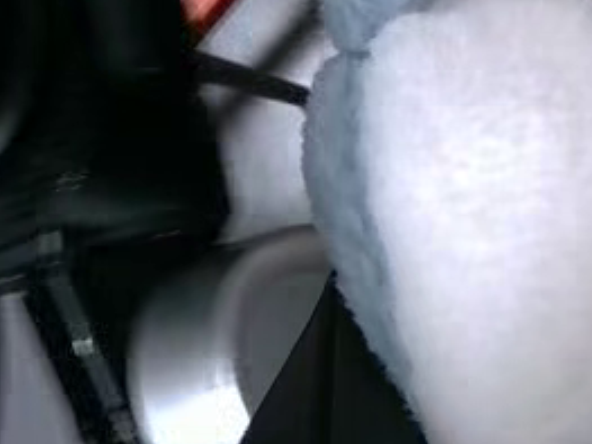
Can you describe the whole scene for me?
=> A fuzzy white and grey-blue object fills the right side of the view, very close to the camera. On the left are blurred black parts and a shiny, rounded silvery object, with a pale surface behind them. A bit of red shows at the top edge.
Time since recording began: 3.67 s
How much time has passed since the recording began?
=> 3.67 seconds have passed since the recording began.
Is the camera more than 14 cm away from the plush toy seen at x=500, y=246?
=> No.
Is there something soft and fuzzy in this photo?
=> Yes, there is a fuzzy, plush-looking object in view.
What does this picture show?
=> It shows a close-up of a fluffy white and grey-blue object beside a blurry round metallic-looking item and some dark equipment.
